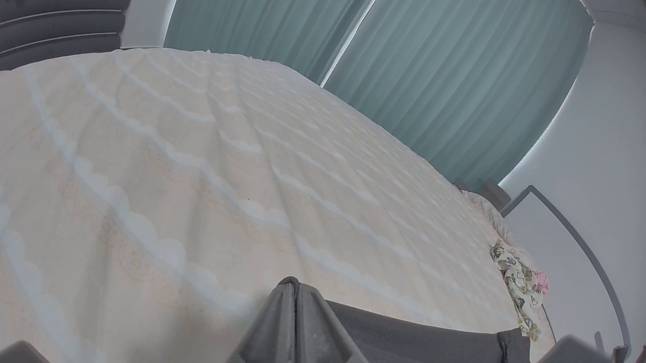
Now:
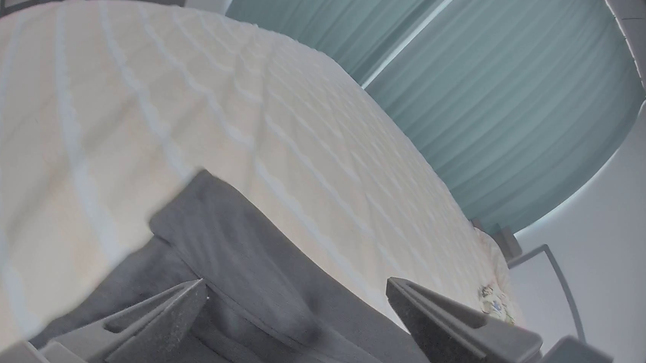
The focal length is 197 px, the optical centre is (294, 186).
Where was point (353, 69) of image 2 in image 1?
[308, 70]
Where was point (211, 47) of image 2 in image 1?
[173, 92]
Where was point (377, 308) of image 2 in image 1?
[442, 326]
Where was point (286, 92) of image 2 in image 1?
[273, 125]
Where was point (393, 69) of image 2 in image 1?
[347, 60]
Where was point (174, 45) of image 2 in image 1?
[129, 103]
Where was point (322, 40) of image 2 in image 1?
[269, 48]
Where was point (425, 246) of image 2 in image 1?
[444, 238]
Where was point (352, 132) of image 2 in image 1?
[345, 147]
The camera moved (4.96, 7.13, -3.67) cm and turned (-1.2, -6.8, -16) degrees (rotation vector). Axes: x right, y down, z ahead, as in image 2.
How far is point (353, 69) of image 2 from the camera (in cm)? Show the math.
Same point in image 1: (308, 70)
Lens distortion: too large to triangulate
Estimated depth ≈ 130.8 cm
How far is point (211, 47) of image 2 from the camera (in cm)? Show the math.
Same point in image 1: (173, 92)
Lens distortion: too large to triangulate
Estimated depth ≈ 30.5 cm
